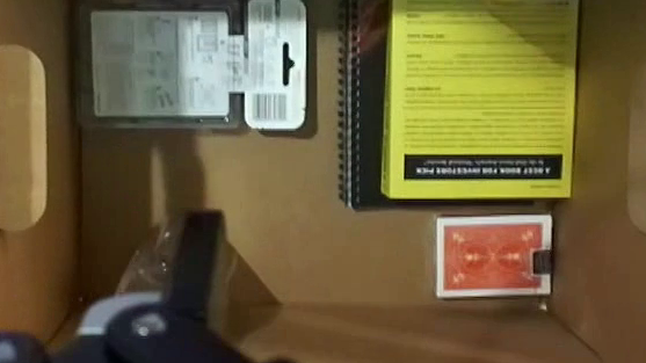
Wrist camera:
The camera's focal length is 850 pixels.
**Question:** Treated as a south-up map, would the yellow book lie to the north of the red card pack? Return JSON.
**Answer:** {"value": "no"}

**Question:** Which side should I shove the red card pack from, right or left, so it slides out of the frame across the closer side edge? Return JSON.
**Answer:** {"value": "left"}

